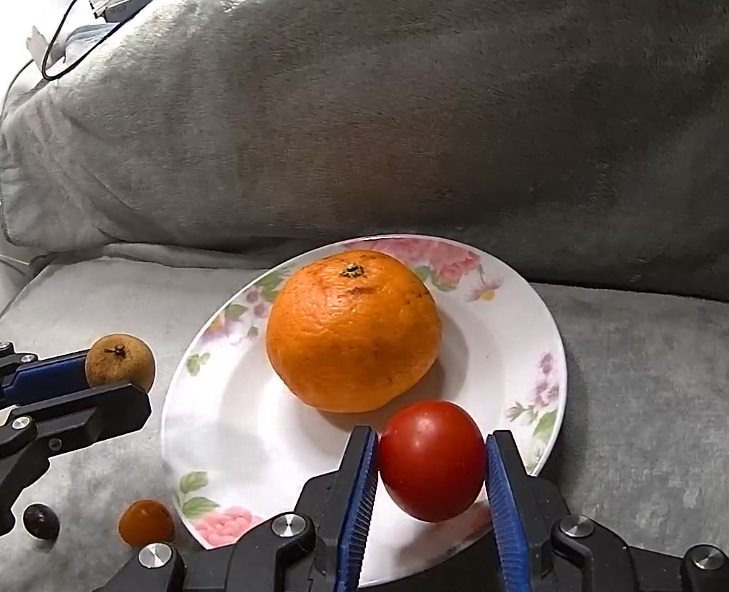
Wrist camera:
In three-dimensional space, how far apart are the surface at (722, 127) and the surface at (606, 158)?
57 mm
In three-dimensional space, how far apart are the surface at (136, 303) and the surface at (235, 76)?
208 mm
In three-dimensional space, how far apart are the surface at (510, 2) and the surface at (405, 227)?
131 mm
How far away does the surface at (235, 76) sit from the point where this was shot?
201 mm
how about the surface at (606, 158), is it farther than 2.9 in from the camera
yes
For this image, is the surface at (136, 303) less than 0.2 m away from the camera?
no
